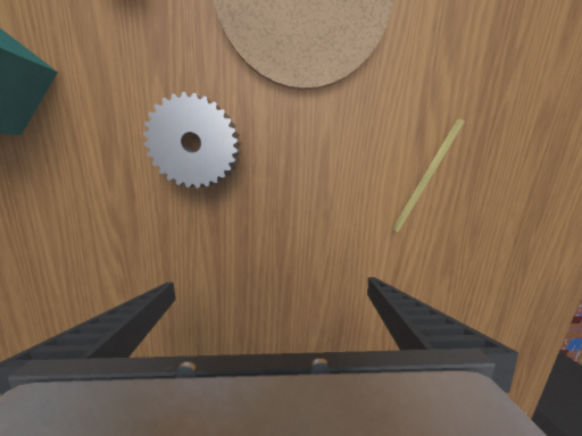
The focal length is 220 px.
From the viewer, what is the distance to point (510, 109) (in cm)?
14.3

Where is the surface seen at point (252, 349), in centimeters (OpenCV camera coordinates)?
(-3.0, 10.2, 17.3)

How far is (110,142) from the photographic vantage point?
0.432 feet

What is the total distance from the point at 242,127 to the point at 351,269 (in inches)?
4.79

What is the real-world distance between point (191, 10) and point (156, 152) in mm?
79

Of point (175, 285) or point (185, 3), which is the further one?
point (175, 285)

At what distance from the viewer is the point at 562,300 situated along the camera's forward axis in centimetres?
18.2

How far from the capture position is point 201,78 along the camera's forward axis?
127 millimetres

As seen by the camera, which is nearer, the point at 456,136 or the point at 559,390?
the point at 456,136

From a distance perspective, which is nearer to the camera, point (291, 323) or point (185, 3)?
point (185, 3)

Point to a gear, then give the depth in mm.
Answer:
(179,139), 118 mm

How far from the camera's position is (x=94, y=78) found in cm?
12.3

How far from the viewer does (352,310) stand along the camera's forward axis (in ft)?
0.559

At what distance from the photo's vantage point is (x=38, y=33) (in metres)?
0.117

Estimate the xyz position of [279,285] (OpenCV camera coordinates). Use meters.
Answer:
(-0.009, 0.049, 0.161)

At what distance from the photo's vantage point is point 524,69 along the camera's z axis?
13.7cm

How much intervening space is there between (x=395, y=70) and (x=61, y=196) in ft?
0.712
